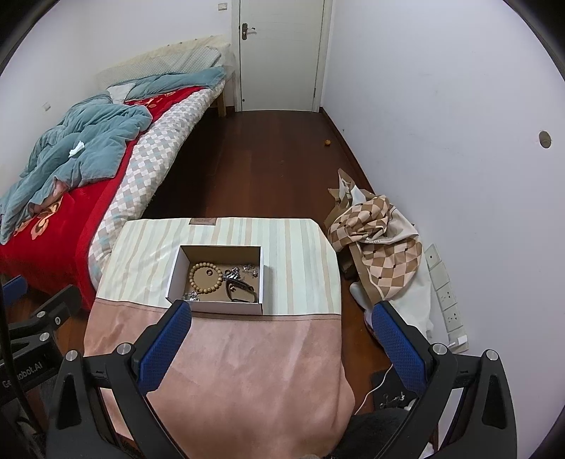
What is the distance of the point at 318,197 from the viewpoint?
127.4cm

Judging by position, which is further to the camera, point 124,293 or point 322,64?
point 322,64

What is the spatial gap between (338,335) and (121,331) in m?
0.465

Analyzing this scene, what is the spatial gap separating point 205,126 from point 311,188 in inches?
50.95

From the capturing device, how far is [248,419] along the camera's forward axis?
11.19 inches

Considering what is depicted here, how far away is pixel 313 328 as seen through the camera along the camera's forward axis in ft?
1.301

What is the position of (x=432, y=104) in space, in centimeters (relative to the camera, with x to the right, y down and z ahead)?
(59.3, -53.1, 57.3)

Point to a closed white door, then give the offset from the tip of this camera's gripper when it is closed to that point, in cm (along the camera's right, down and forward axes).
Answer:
(283, 53), offset (1.3, -183.4, 140.0)

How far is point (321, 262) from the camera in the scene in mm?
486

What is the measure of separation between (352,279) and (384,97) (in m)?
0.988

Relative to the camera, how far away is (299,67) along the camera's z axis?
65.74 inches

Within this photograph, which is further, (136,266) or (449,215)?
(449,215)

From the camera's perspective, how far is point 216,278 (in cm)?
45.0

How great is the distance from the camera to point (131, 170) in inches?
25.07

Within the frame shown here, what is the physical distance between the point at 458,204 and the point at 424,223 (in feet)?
0.684

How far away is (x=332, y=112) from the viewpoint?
1768 millimetres

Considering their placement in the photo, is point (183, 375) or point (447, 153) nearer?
point (183, 375)

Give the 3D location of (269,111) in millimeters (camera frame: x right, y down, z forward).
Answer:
(-125, -1381, 2060)

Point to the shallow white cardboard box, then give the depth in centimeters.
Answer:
(215, 305), 36.6 centimeters
